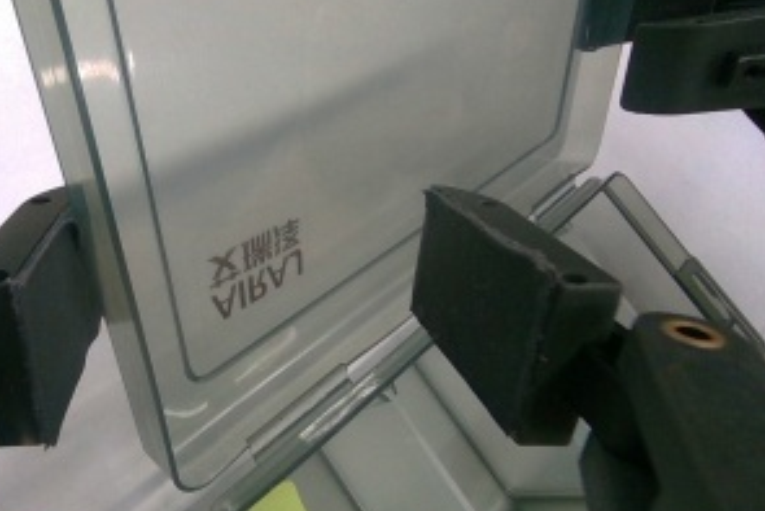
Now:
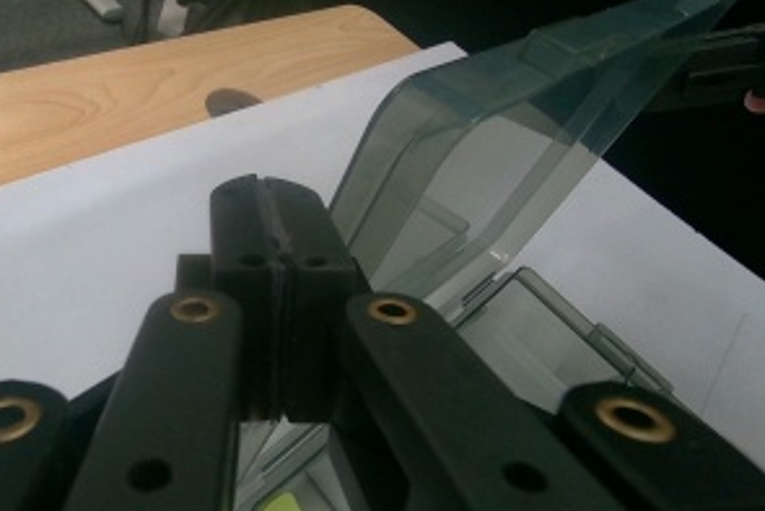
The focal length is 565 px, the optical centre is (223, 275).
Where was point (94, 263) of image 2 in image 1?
[19, 107]
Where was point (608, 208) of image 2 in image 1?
hidden
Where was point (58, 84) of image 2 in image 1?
out of view
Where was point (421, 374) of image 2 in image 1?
on the gripper
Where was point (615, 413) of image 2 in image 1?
on the gripper
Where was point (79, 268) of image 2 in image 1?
out of view
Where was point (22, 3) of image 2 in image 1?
out of view
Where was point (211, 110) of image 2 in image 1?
out of view
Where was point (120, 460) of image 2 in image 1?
on the gripper
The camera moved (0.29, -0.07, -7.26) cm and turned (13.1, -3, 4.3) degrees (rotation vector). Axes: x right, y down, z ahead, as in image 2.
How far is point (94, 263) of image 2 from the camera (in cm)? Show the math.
Match in image 1: (19, 107)
Lens distortion: small
Corrected for the turn = (19, 107) rotated by (-13.1, 3, -4.3) degrees = (52, 256)
Parallax in x = 52 - 94 = -42 px
Pixels from centre = 52 - 223 = -171 px
Depth = (focal length · move right - pixels from centre · move ahead) / parallax = (565 · 0.29 - (-171) · (-7.26)) / (-42) = (163.85 - 1241.46) / (-42) = -1077.61 / (-42) = 25.7 cm
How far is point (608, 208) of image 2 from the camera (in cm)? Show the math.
Match in image 1: hidden, so can't triangulate
Estimated depth ≈ 41.5 cm
